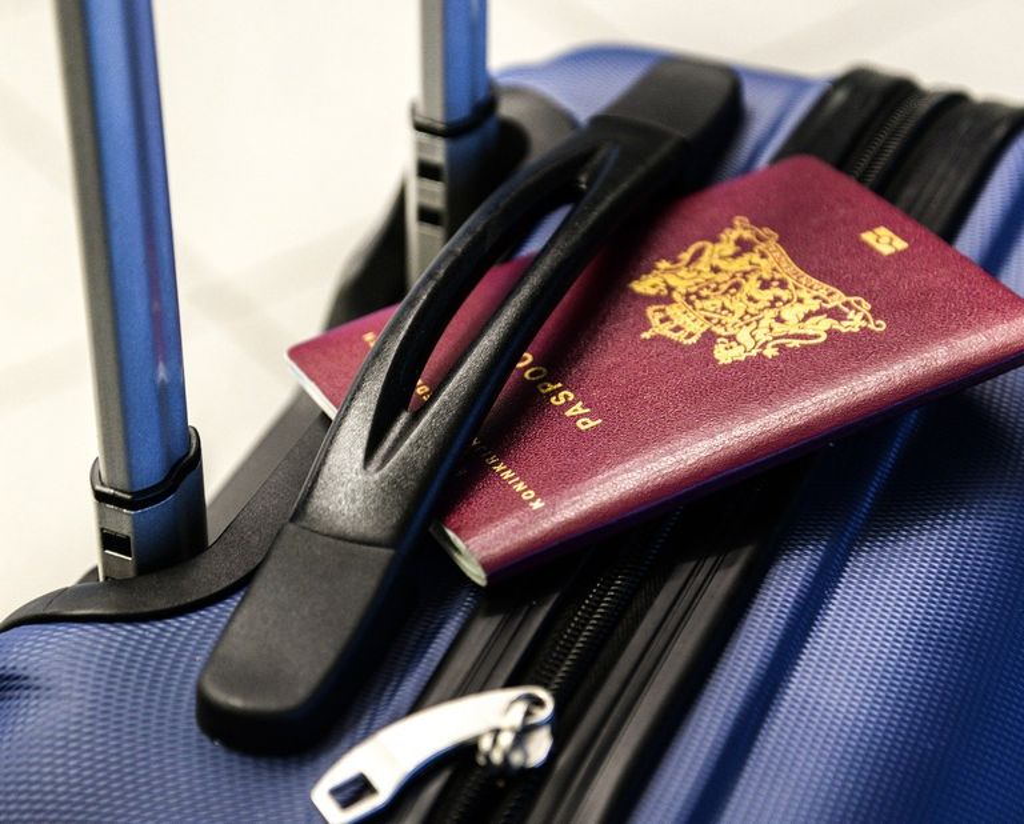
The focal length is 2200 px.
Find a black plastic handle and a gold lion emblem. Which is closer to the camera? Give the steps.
Black plastic handle: pixel (416, 450), depth ≈ 42.6 cm
Gold lion emblem: pixel (747, 298), depth ≈ 47.2 cm
Compare the depths: 42.6 < 47.2
Answer: black plastic handle
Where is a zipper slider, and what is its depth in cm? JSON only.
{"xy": [435, 738], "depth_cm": 39.9}
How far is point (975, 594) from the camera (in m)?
0.443
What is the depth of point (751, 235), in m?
0.495
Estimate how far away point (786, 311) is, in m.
0.467
